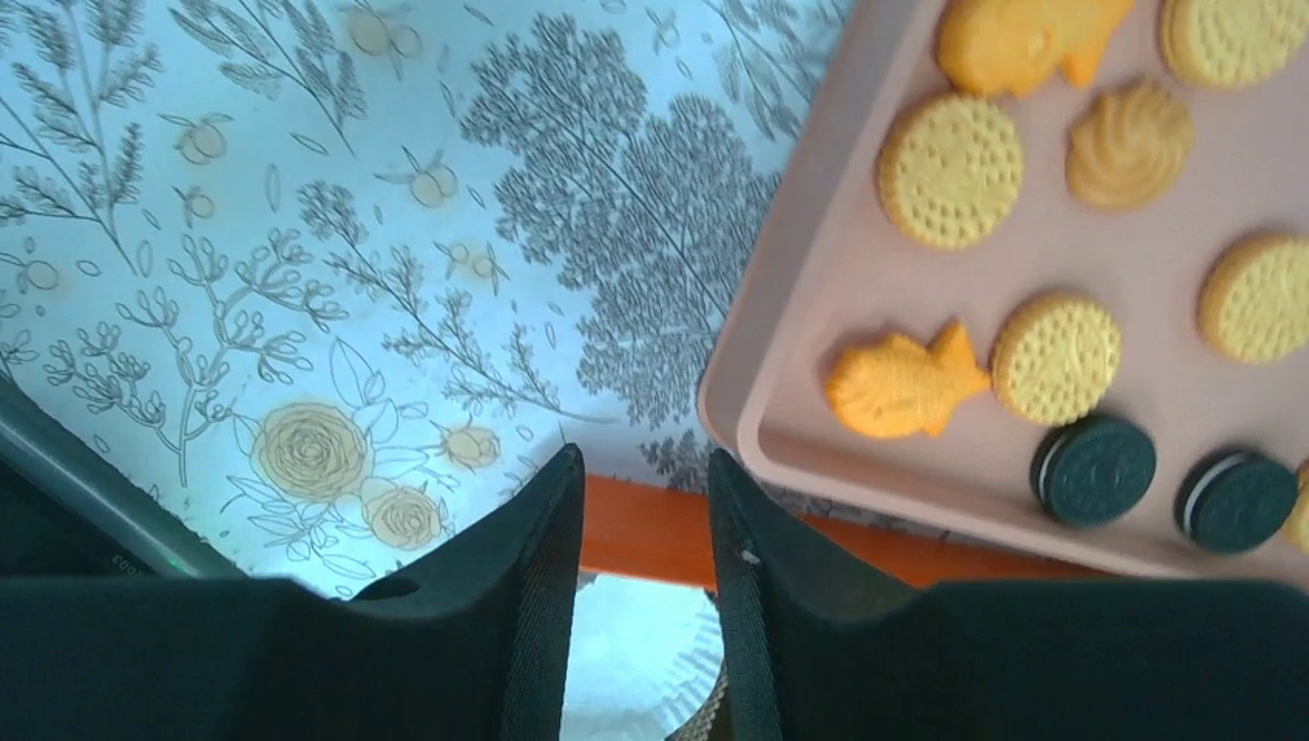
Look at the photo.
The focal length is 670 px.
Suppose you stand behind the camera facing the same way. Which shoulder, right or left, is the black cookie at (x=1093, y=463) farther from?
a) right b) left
b
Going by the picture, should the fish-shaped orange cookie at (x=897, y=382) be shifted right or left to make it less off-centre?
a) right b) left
b
